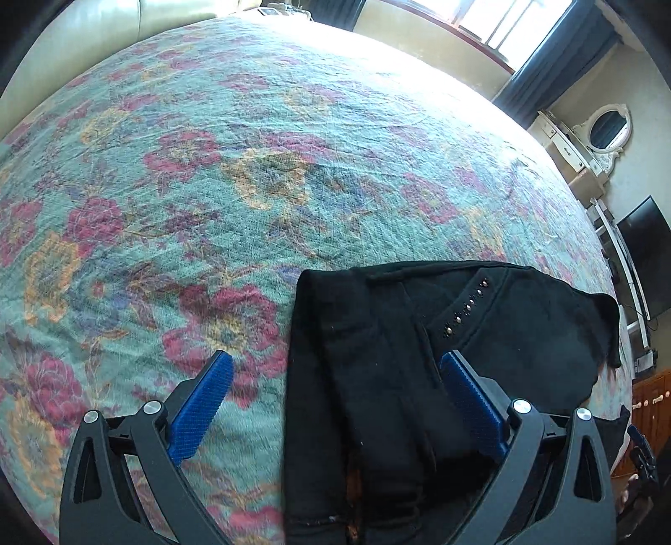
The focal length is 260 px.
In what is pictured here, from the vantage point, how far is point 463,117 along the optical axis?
51.7cm

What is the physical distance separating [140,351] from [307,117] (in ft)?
0.970

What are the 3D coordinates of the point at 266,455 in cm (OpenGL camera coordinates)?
(-3.9, -10.0, -11.5)

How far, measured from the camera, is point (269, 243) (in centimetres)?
17.6

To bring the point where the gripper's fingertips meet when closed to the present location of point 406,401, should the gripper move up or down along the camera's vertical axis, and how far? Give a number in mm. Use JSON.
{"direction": "down", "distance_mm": 34}

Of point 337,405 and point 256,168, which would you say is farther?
point 256,168

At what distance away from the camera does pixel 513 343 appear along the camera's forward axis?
185 mm

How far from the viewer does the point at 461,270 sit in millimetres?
205

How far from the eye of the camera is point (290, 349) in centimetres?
14.4

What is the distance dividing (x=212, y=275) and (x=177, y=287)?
2.5 cm

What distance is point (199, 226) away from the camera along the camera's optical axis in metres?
0.162

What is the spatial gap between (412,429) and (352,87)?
0.484 m

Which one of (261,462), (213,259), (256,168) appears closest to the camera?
(261,462)

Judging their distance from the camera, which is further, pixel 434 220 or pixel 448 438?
pixel 434 220

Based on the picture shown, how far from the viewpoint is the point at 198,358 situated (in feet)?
0.416

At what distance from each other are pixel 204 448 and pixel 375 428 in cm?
9.5

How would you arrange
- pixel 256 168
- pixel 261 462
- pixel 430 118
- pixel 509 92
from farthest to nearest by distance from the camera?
pixel 509 92 → pixel 430 118 → pixel 256 168 → pixel 261 462

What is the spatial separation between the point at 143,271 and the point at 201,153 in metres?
0.124

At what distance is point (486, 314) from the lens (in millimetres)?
188

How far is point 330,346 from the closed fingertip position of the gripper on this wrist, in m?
0.009

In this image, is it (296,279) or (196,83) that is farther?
(196,83)

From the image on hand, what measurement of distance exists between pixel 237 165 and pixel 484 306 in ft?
0.804

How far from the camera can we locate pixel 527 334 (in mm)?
196

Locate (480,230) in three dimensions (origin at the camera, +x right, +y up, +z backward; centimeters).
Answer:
(17.9, 5.9, -27.5)

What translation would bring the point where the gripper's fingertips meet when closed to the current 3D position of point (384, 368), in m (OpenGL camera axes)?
(0.028, -0.016, -0.007)

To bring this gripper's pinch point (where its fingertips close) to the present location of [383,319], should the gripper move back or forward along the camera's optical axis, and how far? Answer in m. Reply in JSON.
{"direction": "forward", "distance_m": 0.027}

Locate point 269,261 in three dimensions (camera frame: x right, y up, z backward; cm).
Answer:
(-4.5, 1.2, -17.0)
